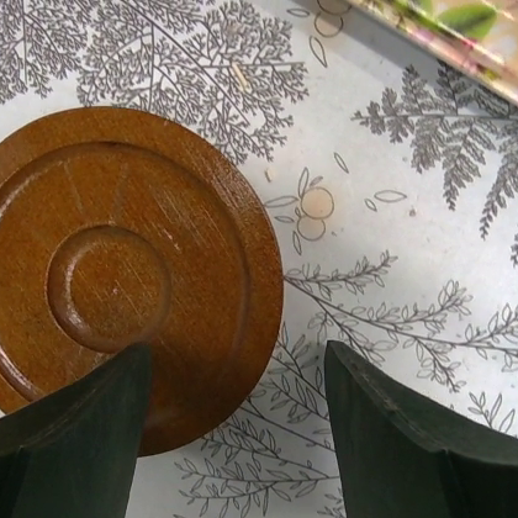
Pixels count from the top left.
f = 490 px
In a left-to-right scan of the image, is the coaster at [105, 231] met before or after the midpoint? Return JSON.
Answer: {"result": "before"}
If the robot kept only the left half of the image, would the part of the coaster at [105, 231] still be visible? Return JSON.
Answer: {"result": "yes"}
